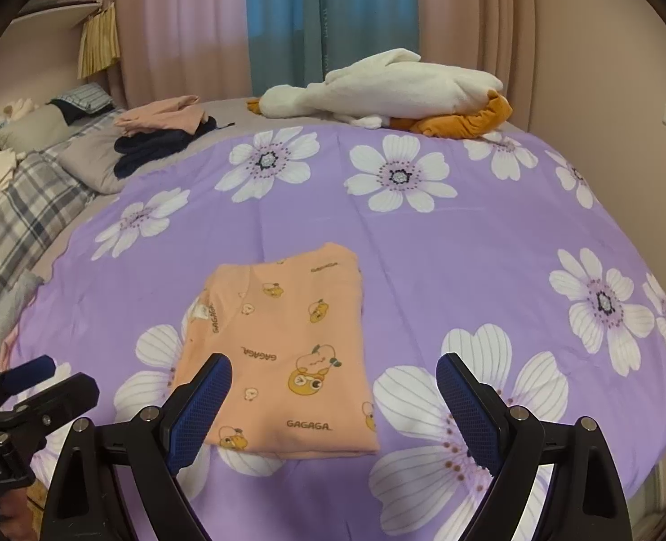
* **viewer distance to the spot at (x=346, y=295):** 28.0 cm
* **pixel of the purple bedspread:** (x=450, y=264)
